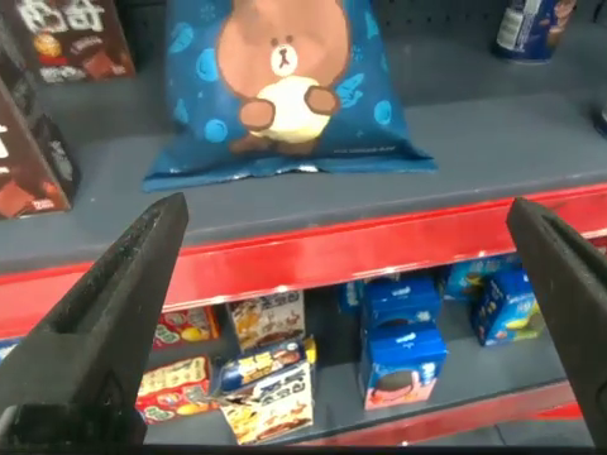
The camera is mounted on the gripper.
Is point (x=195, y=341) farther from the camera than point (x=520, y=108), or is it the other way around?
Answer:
point (x=195, y=341)
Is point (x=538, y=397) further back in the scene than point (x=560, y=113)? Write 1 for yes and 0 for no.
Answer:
1
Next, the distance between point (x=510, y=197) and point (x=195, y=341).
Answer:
around 51.4 centimetres
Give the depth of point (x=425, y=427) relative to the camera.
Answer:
around 59.4 centimetres
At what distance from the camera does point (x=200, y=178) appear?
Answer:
around 29.6 centimetres
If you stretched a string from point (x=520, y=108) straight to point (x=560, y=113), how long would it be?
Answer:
around 3.5 centimetres
